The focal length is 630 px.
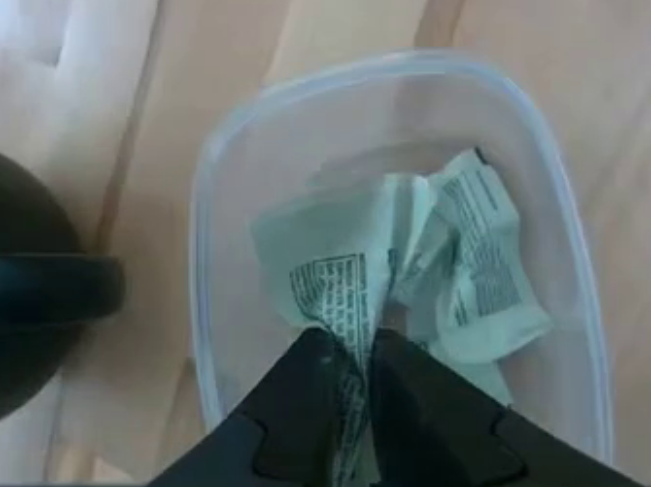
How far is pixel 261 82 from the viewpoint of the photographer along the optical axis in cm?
20.9

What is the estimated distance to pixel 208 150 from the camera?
214 millimetres

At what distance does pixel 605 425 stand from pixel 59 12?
0.769ft

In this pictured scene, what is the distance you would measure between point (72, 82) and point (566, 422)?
0.677 feet

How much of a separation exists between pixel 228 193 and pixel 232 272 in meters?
0.027

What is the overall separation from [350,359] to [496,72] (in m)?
0.116

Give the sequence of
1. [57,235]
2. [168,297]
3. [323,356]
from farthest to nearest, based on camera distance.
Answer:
[168,297] → [57,235] → [323,356]

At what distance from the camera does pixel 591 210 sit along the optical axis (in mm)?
179

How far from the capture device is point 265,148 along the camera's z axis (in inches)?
8.25

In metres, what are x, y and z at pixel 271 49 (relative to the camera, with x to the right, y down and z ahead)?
(-0.018, -0.064, 0.208)

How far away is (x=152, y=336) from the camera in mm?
227

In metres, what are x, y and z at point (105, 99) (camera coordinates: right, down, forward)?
(-0.082, -0.053, 0.230)

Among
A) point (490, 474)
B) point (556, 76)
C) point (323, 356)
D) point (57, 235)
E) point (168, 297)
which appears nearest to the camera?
point (490, 474)

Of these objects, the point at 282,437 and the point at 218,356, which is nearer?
the point at 282,437

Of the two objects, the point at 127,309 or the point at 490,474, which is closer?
the point at 490,474

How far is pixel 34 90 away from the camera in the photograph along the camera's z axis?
0.791 feet

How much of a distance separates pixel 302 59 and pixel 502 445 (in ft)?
0.531

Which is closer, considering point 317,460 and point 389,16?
point 317,460

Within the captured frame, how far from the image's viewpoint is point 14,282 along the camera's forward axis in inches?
5.78

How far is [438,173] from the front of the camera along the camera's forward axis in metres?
0.186

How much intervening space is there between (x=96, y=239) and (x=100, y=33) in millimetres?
77

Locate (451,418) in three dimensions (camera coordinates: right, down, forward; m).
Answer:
(0.014, 0.020, 0.073)

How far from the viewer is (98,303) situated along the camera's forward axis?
167mm
